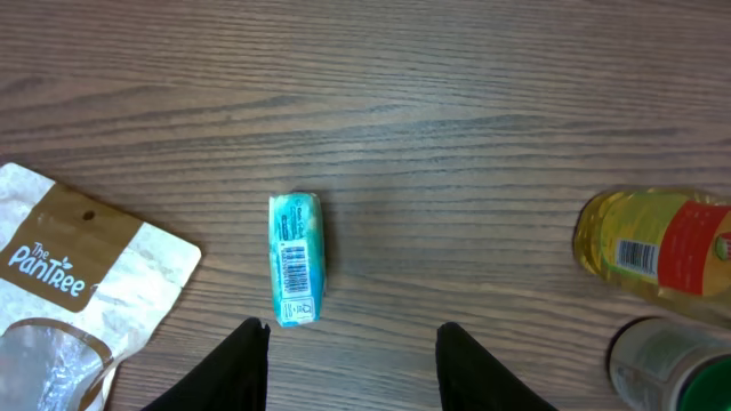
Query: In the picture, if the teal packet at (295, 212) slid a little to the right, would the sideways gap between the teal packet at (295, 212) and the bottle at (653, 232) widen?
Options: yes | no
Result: no
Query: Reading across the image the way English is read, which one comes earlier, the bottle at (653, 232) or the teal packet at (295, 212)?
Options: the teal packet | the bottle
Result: the teal packet
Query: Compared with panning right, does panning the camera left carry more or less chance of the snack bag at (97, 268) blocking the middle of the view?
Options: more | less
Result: more
